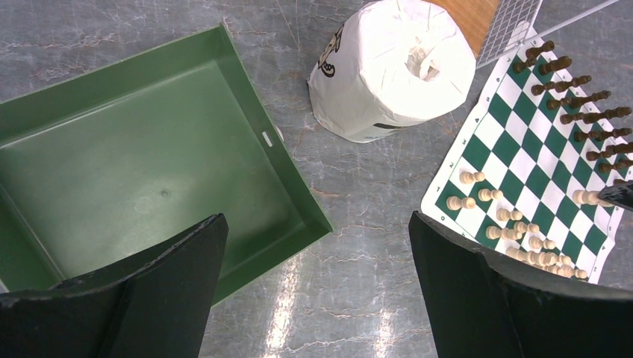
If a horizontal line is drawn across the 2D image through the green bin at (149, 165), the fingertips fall below it.
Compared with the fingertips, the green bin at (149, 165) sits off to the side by 14.2 centimeters to the left.
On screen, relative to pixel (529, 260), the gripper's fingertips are higher.
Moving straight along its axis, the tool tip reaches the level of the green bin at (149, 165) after 10.1 centimeters.
